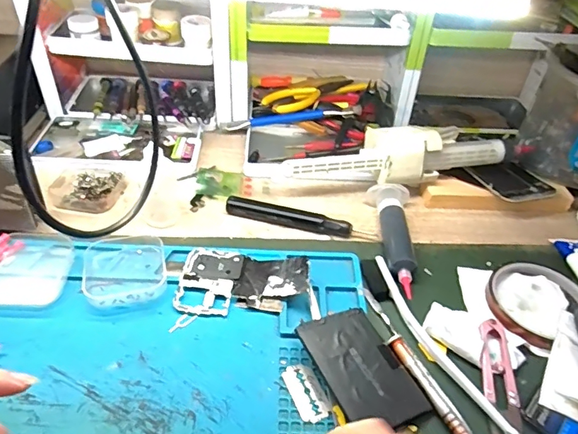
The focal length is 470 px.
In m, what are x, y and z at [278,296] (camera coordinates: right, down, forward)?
(-0.009, 0.065, 0.380)

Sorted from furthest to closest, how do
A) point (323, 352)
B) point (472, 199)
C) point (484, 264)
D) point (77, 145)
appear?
point (77, 145) → point (472, 199) → point (484, 264) → point (323, 352)

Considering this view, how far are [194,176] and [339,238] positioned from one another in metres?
0.172

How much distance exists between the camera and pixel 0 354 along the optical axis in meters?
0.330

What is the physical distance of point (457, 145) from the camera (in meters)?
0.479

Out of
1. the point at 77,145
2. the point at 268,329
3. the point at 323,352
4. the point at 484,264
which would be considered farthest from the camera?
the point at 77,145

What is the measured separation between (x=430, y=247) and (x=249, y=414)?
0.235 meters

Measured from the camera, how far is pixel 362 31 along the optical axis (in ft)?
1.686

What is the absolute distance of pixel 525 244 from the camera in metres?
0.456

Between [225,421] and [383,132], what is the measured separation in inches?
12.98

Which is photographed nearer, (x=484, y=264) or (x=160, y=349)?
(x=160, y=349)

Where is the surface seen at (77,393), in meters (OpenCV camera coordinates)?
(-0.143, 0.120, 0.315)

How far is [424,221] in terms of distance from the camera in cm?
47.7

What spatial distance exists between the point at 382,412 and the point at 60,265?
28.1 centimetres

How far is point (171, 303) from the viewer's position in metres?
0.371

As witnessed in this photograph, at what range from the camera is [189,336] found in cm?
35.2

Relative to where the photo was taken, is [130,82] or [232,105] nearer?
[232,105]

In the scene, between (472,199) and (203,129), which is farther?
(203,129)

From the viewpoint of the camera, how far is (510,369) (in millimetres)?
345

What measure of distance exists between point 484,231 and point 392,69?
0.248 metres

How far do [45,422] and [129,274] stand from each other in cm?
12.6

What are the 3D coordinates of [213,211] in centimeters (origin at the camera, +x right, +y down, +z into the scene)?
(-7.7, -0.6, 47.3)

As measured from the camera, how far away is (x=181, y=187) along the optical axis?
48.4cm
